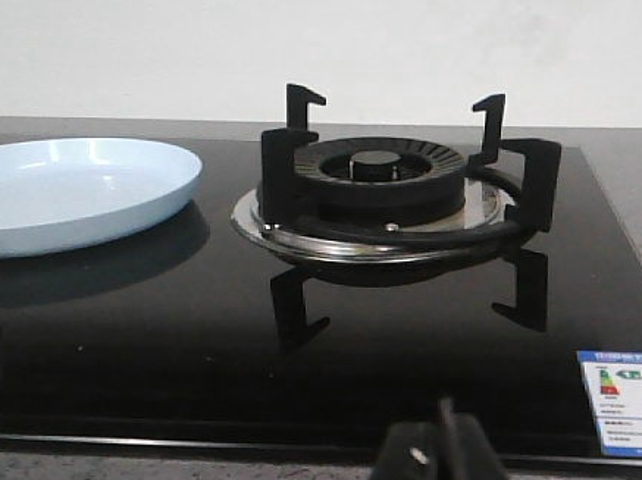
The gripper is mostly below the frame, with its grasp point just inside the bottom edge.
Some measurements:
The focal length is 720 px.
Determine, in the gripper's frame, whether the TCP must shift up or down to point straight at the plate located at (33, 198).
down

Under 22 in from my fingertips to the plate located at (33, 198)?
yep

